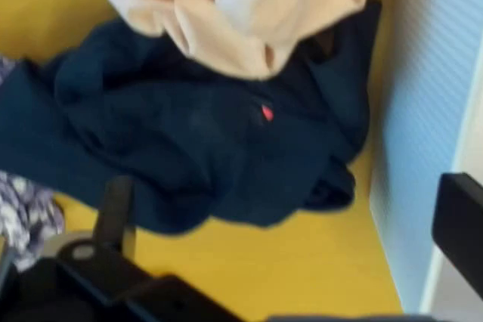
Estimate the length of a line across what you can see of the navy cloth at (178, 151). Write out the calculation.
Real span ≈ 13.4 cm
Edges: (170, 40), (184, 232)
Apparent span = √((184 − 170)² + (232 − 40)²) = 193 px
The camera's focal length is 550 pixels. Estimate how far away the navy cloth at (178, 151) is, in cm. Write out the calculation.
Distance = focal length × real span ÷ apparent span = 550 × 13.4 ÷ 193 = 38.2 cm
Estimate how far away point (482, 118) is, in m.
0.443
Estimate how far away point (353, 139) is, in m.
0.413
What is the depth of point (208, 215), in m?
0.393
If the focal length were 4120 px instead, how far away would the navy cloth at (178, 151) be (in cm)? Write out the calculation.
Distance = focal length × real span ÷ apparent span = 4120 × 13.4 ÷ 193 = 286.1 cm
